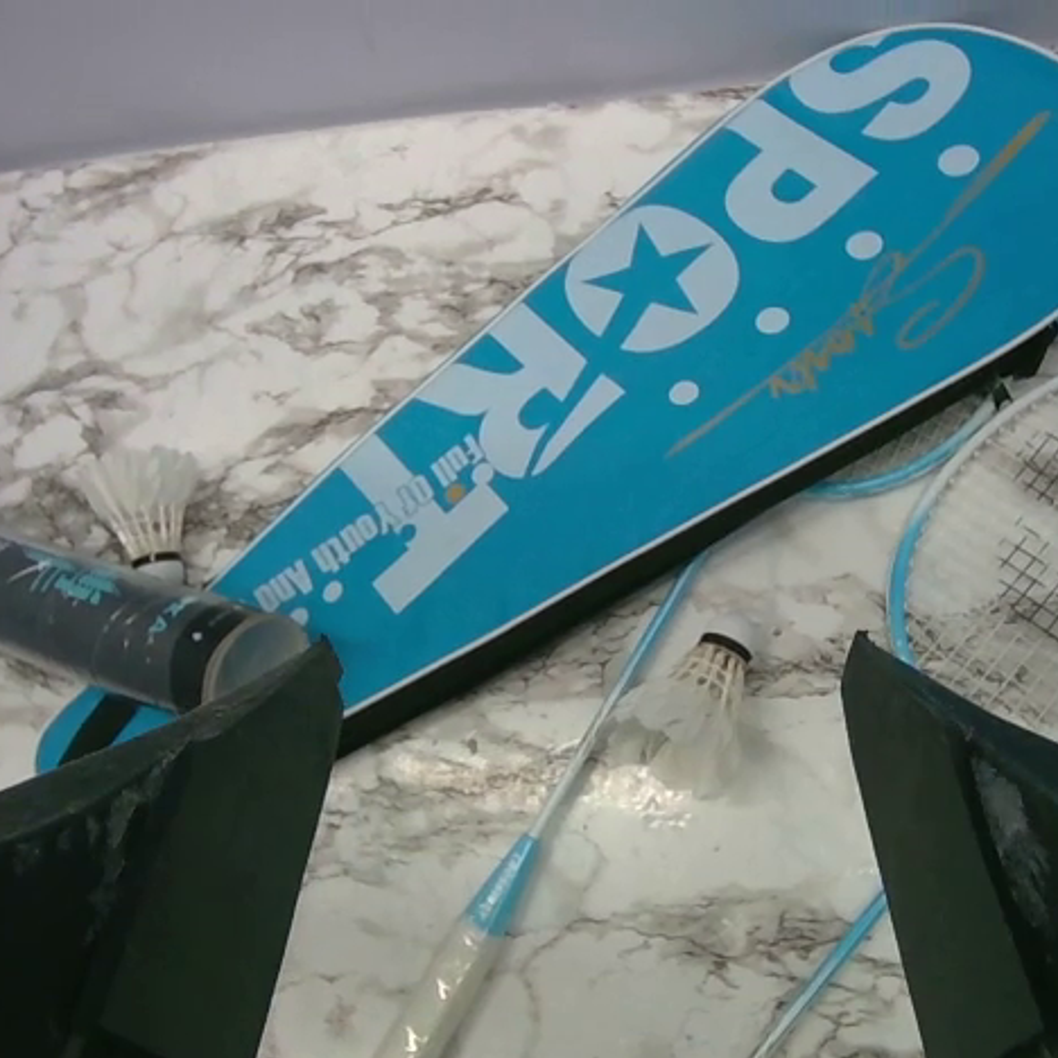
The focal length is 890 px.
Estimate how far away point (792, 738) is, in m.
0.419
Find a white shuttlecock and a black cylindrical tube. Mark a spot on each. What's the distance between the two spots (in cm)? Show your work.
White shuttlecock: pixel (139, 491), depth ≈ 51.1 cm
Black cylindrical tube: pixel (170, 645), depth ≈ 41.4 cm
Gap in the image plane ≈ 10.4 cm
Depth gap = 51.1 - 41.4 = 9.7 cm
Straight-line distance = √(gap in the image plane² + depth gap²) = √(10.4² + 9.7²) = 14.2 cm
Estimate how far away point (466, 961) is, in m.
0.399
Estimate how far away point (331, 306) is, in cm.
58.5
